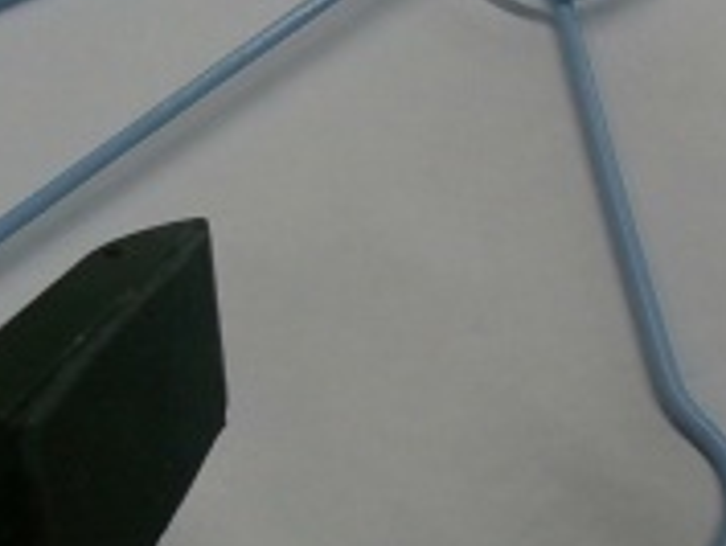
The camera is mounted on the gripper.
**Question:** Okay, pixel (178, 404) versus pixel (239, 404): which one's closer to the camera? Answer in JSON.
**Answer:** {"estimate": "pixel (178, 404)"}

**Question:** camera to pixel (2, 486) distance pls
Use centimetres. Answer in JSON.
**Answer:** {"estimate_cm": 6.7}

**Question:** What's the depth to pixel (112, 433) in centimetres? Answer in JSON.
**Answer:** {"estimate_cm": 7.7}

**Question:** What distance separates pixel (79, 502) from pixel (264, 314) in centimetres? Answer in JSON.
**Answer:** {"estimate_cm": 11.2}

